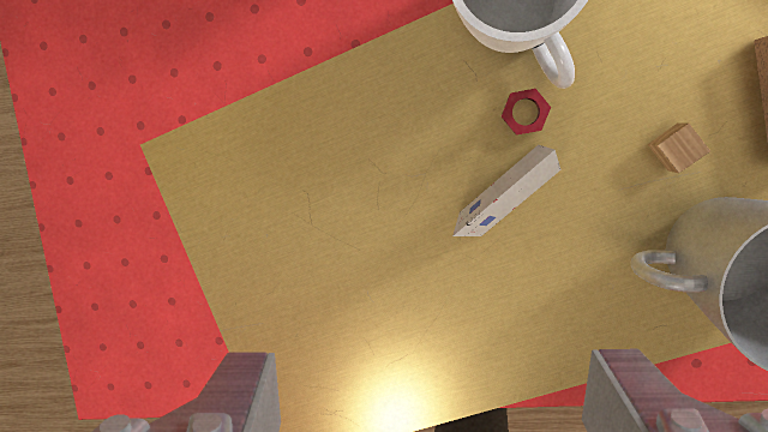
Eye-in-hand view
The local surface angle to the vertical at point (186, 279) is 90°.
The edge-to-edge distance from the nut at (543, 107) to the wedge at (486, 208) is 1cm.
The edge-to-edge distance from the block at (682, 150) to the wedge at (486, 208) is 7cm.
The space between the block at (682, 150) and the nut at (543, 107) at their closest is 8cm.
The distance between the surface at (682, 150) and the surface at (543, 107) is 10cm.
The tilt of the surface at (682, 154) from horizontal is 0°.
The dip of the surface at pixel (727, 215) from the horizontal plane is 86°.
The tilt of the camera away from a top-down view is 13°.
